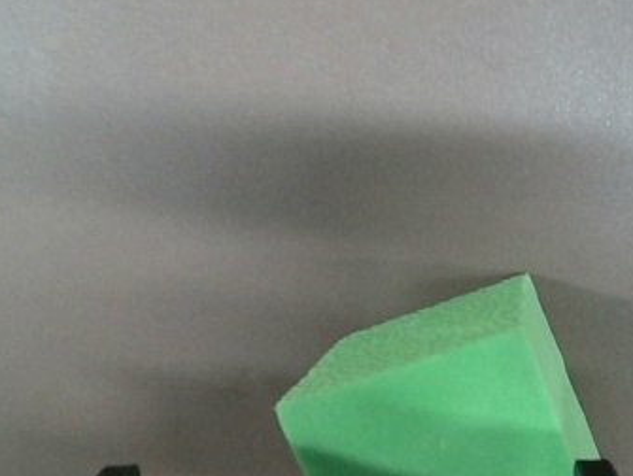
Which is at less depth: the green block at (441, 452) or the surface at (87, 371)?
That would be the green block at (441, 452).
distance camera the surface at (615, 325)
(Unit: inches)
The camera is 7.8 in from the surface at (615, 325).
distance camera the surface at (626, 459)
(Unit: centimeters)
The camera is 20.2 cm from the surface at (626, 459).
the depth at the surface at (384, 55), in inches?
Approximately 8.3 in.
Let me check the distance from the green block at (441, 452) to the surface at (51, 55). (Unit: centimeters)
About 17.4 cm.
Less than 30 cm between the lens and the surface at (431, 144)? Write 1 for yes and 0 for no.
1
